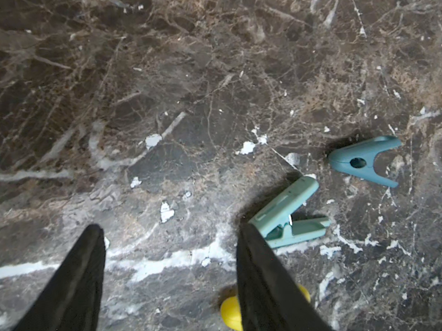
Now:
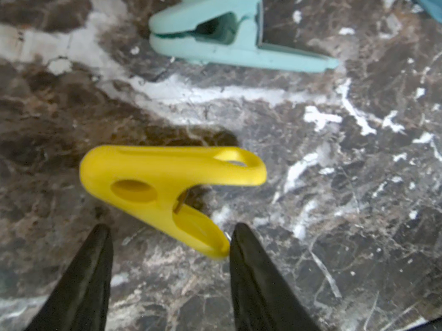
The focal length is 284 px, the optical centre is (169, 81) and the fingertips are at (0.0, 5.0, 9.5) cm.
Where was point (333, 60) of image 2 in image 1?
[328, 221]
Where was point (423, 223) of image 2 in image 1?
[414, 300]
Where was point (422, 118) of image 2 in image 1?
[387, 233]
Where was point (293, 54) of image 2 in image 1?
[310, 232]
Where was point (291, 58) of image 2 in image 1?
[309, 234]
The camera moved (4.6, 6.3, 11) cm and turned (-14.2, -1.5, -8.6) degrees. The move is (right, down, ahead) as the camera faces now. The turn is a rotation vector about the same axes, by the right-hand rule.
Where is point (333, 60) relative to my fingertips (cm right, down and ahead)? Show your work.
Same point in image 1: (328, 221)
Lens distortion: small, but non-square pixels can throw off triangulation
Estimated depth: about 10.1 cm
Right of the camera = (x - centre x) * depth / focal length = (333 - 169) * 10.1 / 284 = 5.8 cm
Down from the camera = (y - centre y) * depth / focal length = (60 - 81) * 10.1 / 284 = -0.7 cm
Offset = (right, down, depth) - fingertips = (5.8, -0.7, 10.1) - (0.0, 5.0, 9.5) = (5.8, -5.7, 0.6) cm
Between the fingers? no
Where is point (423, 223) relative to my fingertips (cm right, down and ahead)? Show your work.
Same point in image 1: (414, 300)
Lens distortion: small, but non-square pixels can throw off triangulation
Estimated depth: about 15.7 cm
Right of the camera: about 14.2 cm
Down from the camera: about 7.4 cm
Offset = (right, down, depth) - fingertips = (14.2, 7.4, 15.7) - (0.0, 5.0, 9.5) = (14.2, 2.4, 6.2) cm
Between the fingers? no
